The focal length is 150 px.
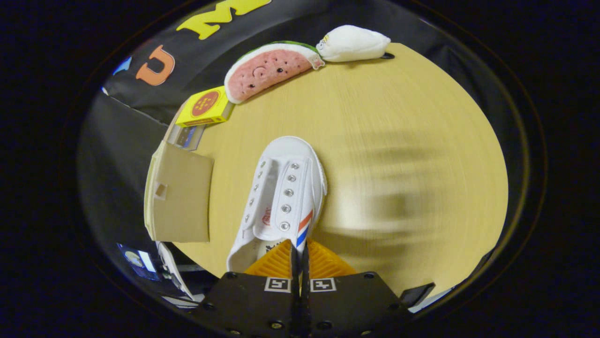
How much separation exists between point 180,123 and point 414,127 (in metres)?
0.698

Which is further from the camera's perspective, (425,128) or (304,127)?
(304,127)

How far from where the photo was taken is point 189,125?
16.29 inches

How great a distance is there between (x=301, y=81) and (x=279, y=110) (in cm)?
11.0

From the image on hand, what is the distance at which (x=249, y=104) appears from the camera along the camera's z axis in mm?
379

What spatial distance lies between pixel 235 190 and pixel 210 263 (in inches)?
10.72

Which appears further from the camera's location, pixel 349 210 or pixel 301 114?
pixel 301 114

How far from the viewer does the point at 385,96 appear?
20.9cm

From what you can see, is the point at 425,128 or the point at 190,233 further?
the point at 190,233

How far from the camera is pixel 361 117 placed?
22.1cm

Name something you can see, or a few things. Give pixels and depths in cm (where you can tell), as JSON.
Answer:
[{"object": "yellow carton", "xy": [206, 107], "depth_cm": 39.5}, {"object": "white canvas shoe", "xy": [281, 197]}, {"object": "brown cardboard box", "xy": [180, 197], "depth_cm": 25.6}, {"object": "watermelon-slice plush", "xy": [269, 70], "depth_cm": 28.0}]

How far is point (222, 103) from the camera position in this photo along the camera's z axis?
38.8 cm

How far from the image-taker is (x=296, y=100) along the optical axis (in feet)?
0.979

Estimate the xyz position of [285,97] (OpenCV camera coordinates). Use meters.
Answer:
(-0.045, -0.204, 0.318)

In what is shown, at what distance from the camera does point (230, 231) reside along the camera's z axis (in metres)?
0.270

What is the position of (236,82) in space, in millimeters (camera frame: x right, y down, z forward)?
(-181, -272, 302)

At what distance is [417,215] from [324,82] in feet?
1.105

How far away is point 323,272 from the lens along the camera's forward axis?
0.082 metres
